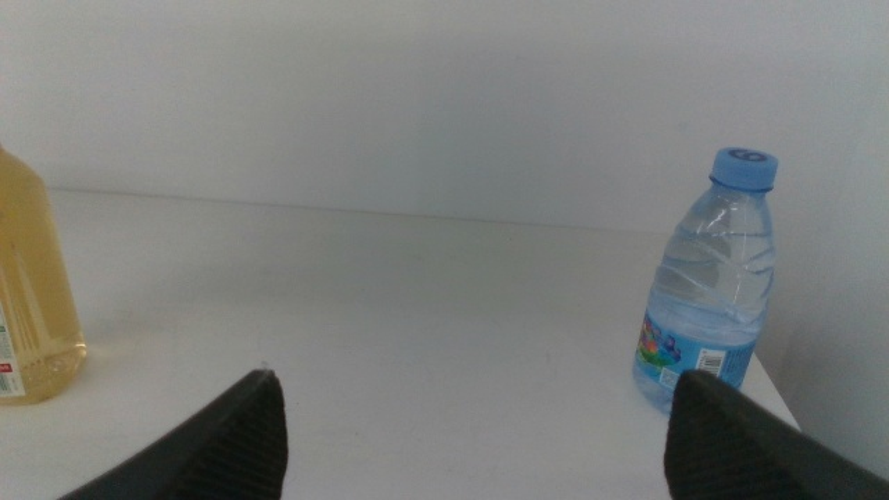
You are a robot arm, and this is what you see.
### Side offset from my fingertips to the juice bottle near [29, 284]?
About 24.0 centimeters to the left.

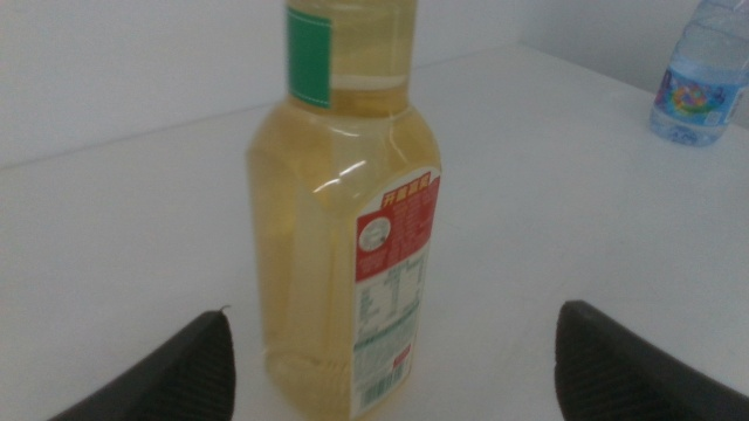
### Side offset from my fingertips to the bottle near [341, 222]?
About 1.5 centimeters to the left.

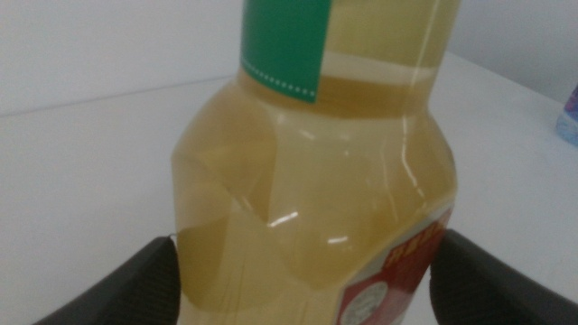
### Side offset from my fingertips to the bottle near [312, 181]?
About 1.1 centimeters to the right.

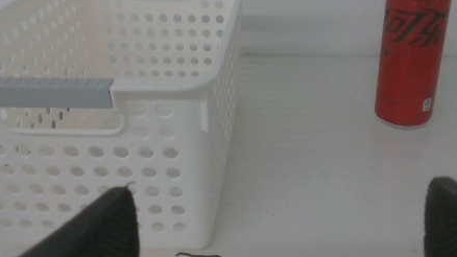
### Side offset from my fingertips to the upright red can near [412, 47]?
About 12.5 centimeters to the right.

